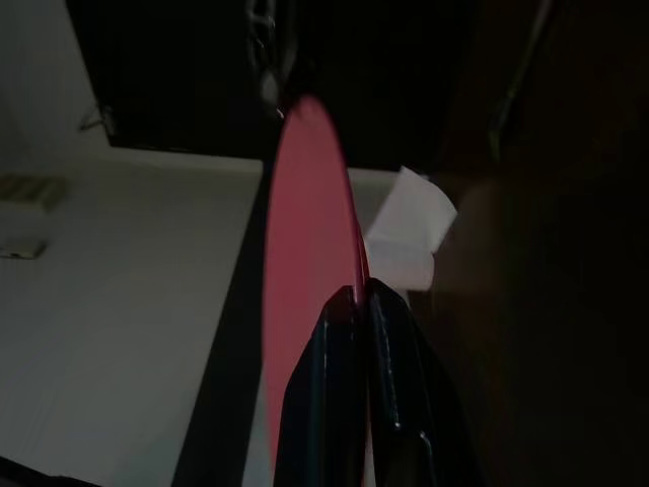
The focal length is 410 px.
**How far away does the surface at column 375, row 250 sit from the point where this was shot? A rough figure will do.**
Roughly 54cm.

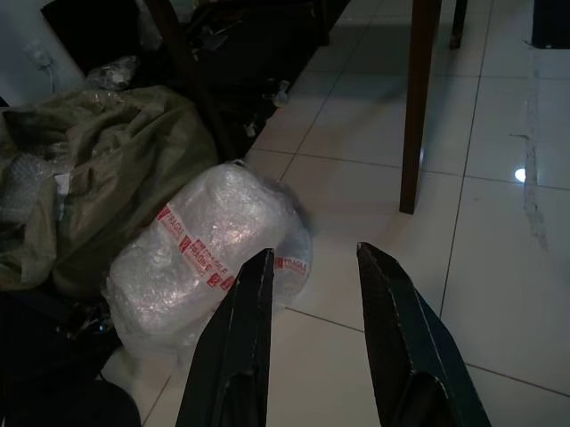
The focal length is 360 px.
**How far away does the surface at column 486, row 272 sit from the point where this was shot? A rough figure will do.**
Roughly 89cm.

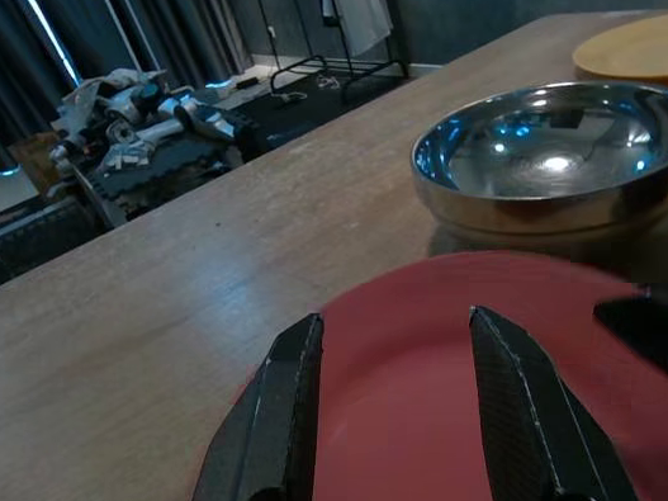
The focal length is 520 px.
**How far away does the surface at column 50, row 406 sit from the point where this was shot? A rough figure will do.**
Roughly 33cm.

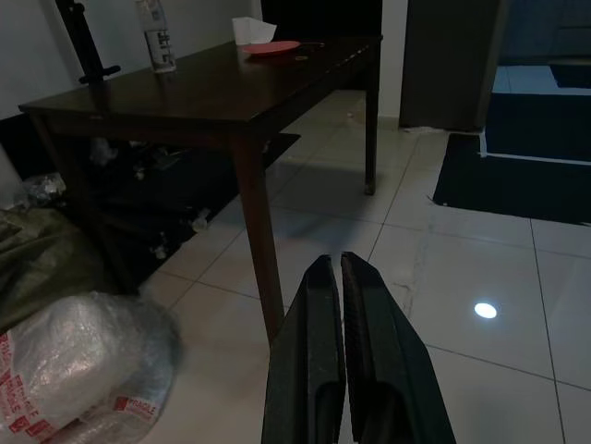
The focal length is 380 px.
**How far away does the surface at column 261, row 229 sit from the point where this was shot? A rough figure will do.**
Roughly 82cm.

